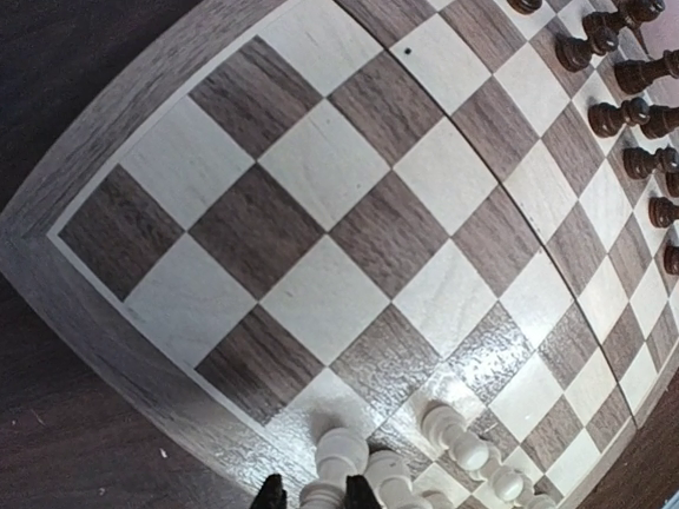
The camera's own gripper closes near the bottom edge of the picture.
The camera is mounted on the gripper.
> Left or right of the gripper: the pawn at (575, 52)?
Right
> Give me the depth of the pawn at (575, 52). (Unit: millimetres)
118 millimeters
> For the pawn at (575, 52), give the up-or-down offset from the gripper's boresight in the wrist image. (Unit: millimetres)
Up by 126 millimeters
